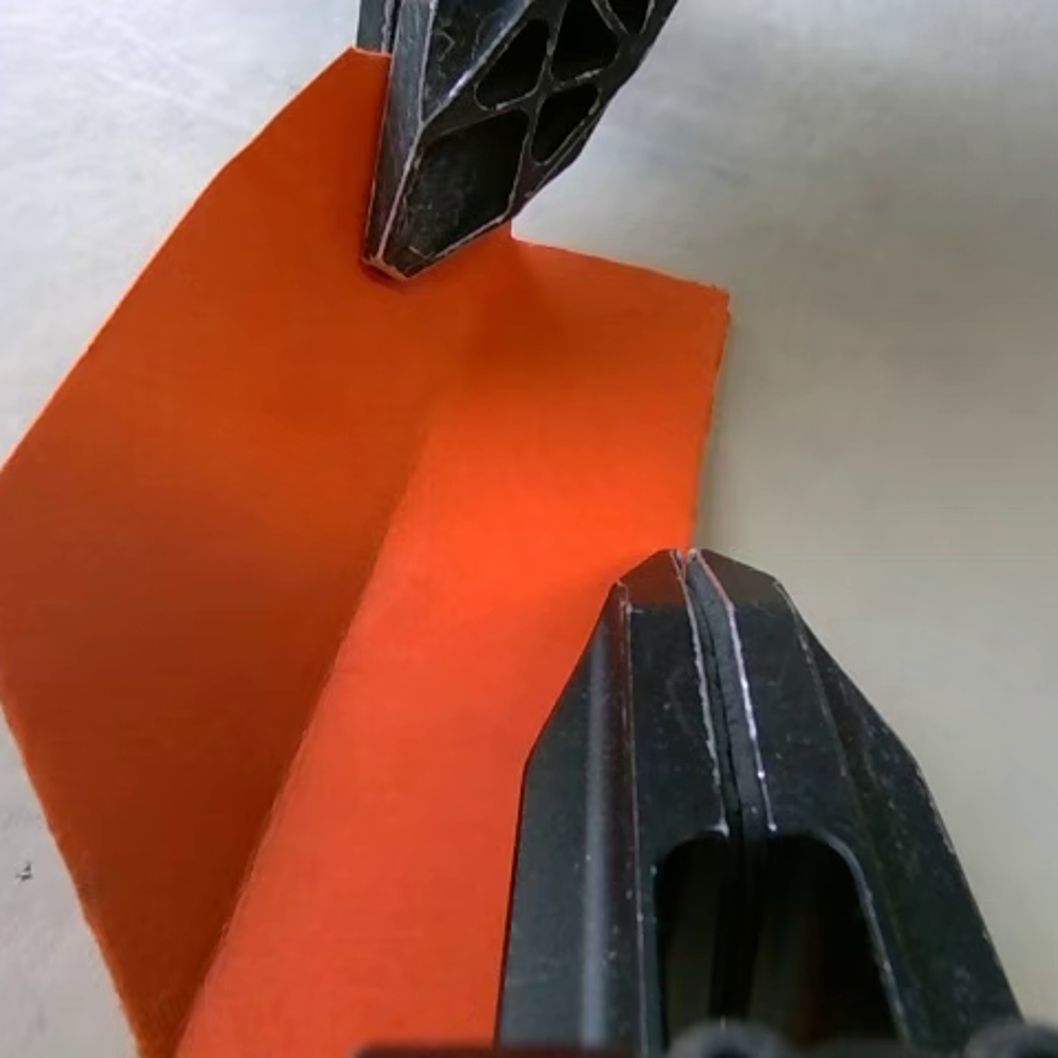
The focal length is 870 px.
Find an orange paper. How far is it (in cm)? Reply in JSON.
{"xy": [276, 417], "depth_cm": 10.3}
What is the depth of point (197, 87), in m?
0.148
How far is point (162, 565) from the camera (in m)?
0.087
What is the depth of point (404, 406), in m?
0.114
